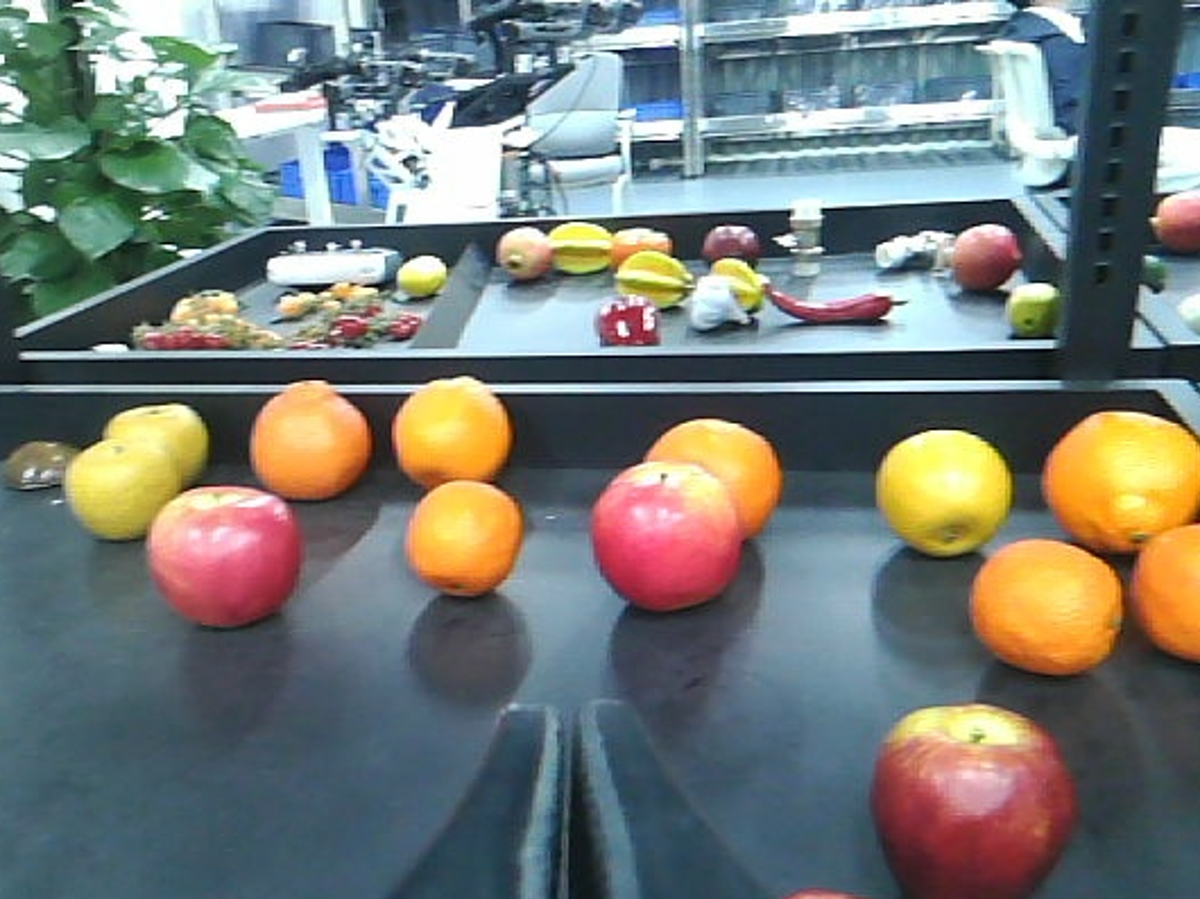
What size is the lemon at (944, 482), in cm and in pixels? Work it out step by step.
Real span ≈ 8.2 cm
Endpoints: (944, 431), (944, 555)
Span in the image = 555 - 431 = 124 px
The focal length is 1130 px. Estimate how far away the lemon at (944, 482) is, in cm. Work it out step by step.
Distance from the camera = focal length * real span / span in the image = 1130 * 8.2 / 124 = 74.7 cm
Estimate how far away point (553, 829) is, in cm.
9.4
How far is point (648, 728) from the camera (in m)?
0.599
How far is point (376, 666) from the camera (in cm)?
67.9
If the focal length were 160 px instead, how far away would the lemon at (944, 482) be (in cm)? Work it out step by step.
Distance from the camera = focal length * real span / span in the image = 160 * 8.2 / 124 = 10.6 cm
